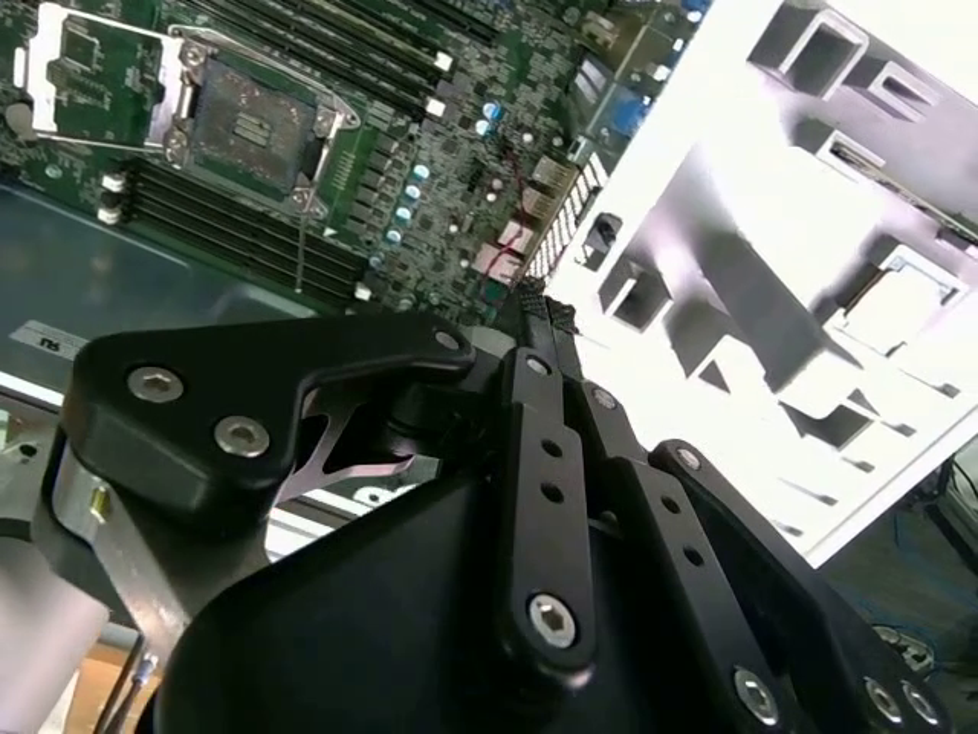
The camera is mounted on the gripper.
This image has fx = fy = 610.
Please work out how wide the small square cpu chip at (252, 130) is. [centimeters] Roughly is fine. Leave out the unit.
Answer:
6
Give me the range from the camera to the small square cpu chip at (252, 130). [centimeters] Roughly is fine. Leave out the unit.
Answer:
33
